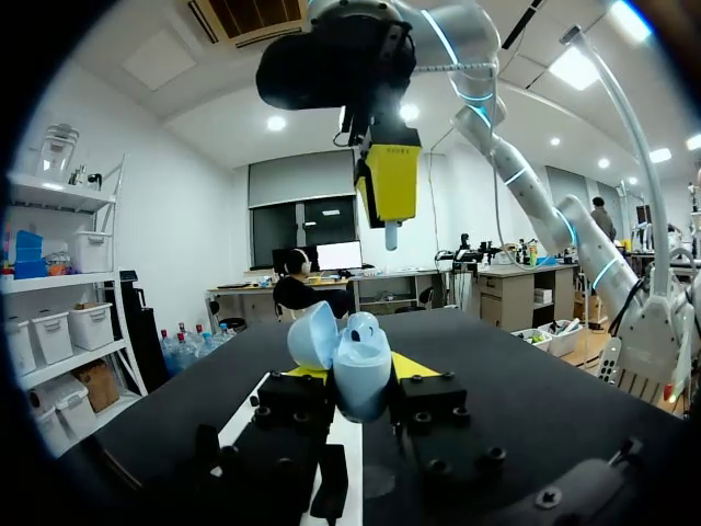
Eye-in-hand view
1. How far apart are the spot at pixel (243,218) and the spot at pixel (495,353) in real space, point to point? Reply in plain English.
Between the spot at pixel (243,218) and the spot at pixel (495,353), the distance is 3.44m.
2. Of the spot at pixel (205,138) and the spot at pixel (495,353), which one is farther from the camera? Reply in plain English.
When the spot at pixel (495,353) and the spot at pixel (205,138) are compared by camera distance, the farther is the spot at pixel (205,138).
3. Work out which of the spot at pixel (254,241) and the spot at pixel (505,335) is closer to the camera. Reply in plain English.
Between the spot at pixel (505,335) and the spot at pixel (254,241), the nearer to the camera turns out to be the spot at pixel (505,335).
4. Which lies at a shorter distance from the camera: the spot at pixel (451,203) or the spot at pixel (458,406)? Reply in plain English.
Between the spot at pixel (451,203) and the spot at pixel (458,406), the lens is nearest to the spot at pixel (458,406).
5. Checking: how far is the spot at pixel (243,218) from my camera right now? Reply in plain English.
In this image, the depth of the spot at pixel (243,218) is roughly 3.03m.
6. In three-dimensional space, how far apart are the spot at pixel (451,203) and the spot at pixel (505,335)? Reply in plain English.
A straight line from the spot at pixel (451,203) to the spot at pixel (505,335) would be 2.93m long.
